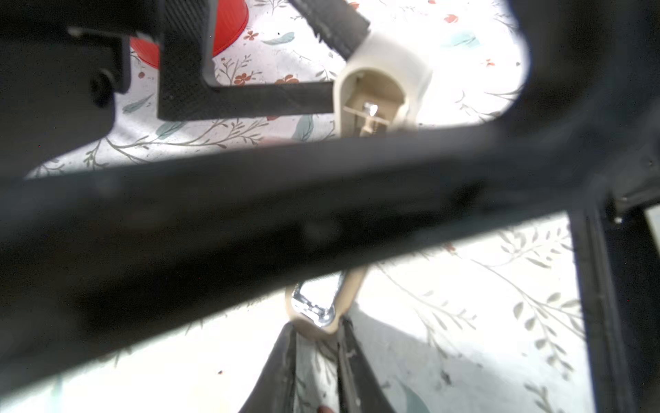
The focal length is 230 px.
Query: Could you check if the surface at <432, 51> is closer to the camera than 36 centimetres?
Result: Yep.
Query: Could you check if the surface at <497, 59> is closer to the camera than 30 centimetres?
Result: Yep.
Query: Could you check if the surface at <503, 45> is closer to the camera than 30 centimetres?
Result: Yep.
Query: Could you check if the surface at <297, 328> is closer to the camera than 20 centimetres?
Result: Yep.
Query: Could you check if the surface at <510, 235> is closer to the camera than 5 centimetres?
Result: Nope.
Query: Could you check if the surface at <389, 286> is closer to the camera than 20 centimetres?
Result: Yep.
Query: Let me know whether the surface at <392, 29> is farther from the camera than 8 centimetres.
Result: Yep.
